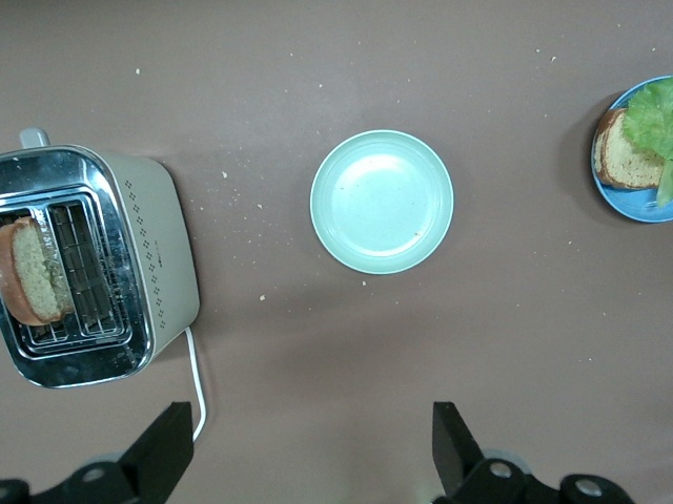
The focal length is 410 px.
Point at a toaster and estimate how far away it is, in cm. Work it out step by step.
Position in the image: (106, 212)
Opposite edges: (99, 152), (99, 382)
Span in the image = 382 - 152 = 230 px
True span ≈ 24.0 cm
Distance from the camera = focal length · true span / span in the image = 410 · 24.0 / 230 = 42.8 cm
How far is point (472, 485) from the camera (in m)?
0.098
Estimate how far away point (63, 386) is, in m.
0.429
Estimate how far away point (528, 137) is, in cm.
57.9
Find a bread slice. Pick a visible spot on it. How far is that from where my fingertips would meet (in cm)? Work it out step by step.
Where the fingertips would meet: at (314, 410), depth ≈ 16.4 cm
Bread slice: at (36, 296), depth ≈ 38.7 cm
Ahead = object depth - fingertip depth = 38.7 - 16.4 = 22.3 cm
Right of the fingertips ≈ -28.1 cm
Down from the fingertips ≈ -2.4 cm
Distance = √(ahead² + right² + down²) = √(22.3² + (-28.1)² + (-2.4)²) = 36.0 cm
